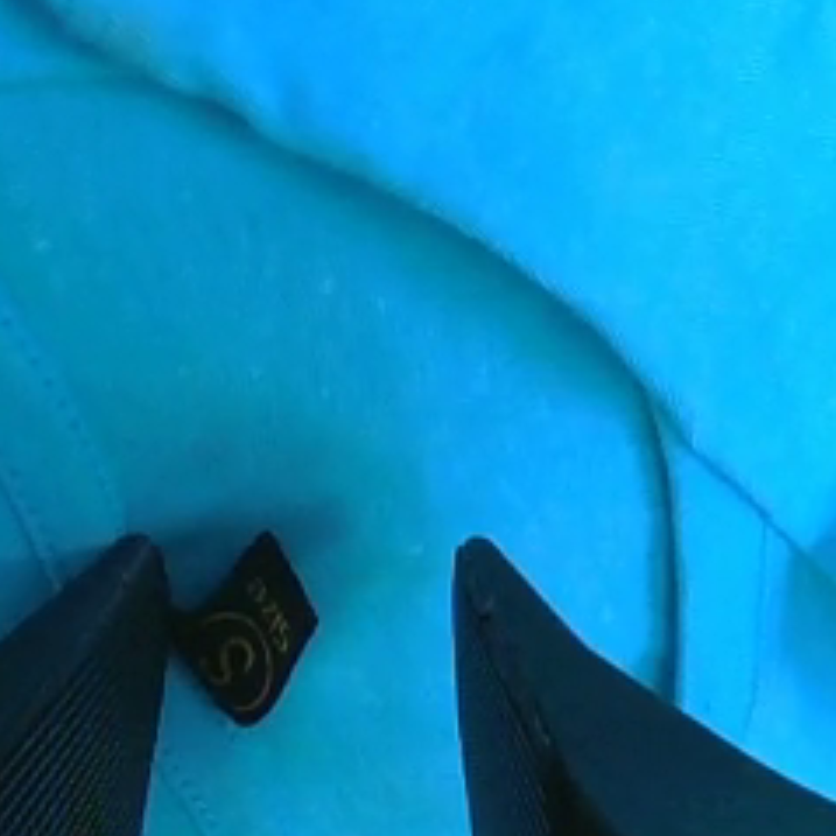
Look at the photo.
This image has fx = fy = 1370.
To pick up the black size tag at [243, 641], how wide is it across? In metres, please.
0.015 m
